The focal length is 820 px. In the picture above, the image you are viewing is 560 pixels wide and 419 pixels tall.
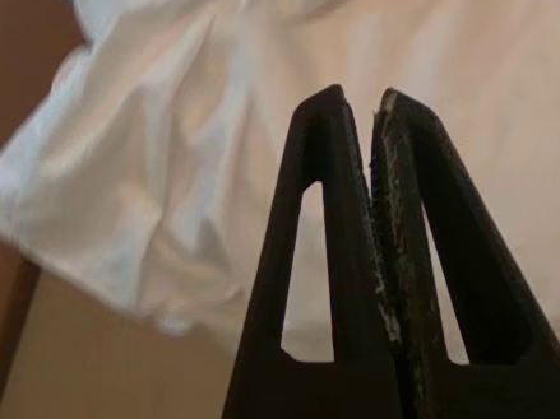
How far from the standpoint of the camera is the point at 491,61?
414 mm

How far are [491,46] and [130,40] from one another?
0.635 feet

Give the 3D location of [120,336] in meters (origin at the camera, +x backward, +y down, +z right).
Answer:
(-1.309, 0.195, -0.248)

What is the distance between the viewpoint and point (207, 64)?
1.454 feet

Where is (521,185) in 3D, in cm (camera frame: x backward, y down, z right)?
(-39.2, -1.2, 11.5)

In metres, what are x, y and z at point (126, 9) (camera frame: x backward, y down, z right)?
(-0.440, -0.108, -0.083)

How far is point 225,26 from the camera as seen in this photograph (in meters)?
0.419

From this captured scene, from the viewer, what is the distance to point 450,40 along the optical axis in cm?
42.7

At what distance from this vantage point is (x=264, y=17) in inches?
16.07

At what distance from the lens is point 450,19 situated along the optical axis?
0.431 meters

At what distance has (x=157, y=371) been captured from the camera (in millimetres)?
1246

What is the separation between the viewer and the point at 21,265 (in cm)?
141.5

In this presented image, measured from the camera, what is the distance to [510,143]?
0.398 meters
